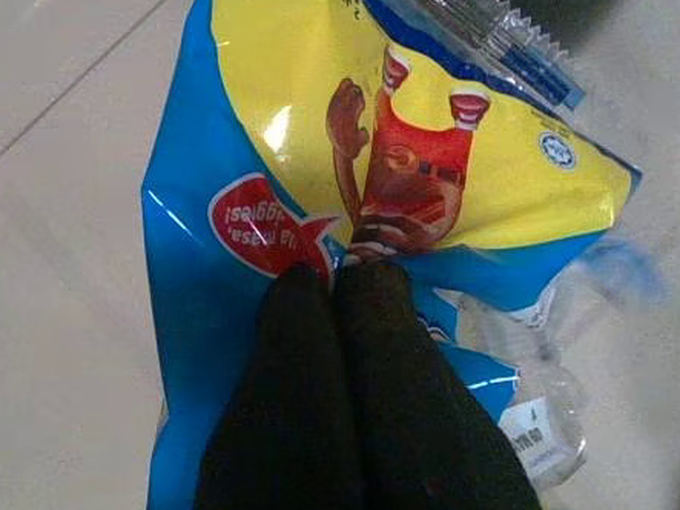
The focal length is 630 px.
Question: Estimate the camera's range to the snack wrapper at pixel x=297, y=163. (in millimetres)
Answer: ~92 mm.

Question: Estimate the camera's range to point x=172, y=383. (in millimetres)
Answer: ~95 mm.

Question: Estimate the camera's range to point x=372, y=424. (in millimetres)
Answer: ~65 mm.

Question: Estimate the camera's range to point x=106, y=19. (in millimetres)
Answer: ~687 mm.

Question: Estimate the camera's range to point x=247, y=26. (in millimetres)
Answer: ~89 mm.

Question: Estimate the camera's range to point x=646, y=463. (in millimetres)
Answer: ~611 mm.

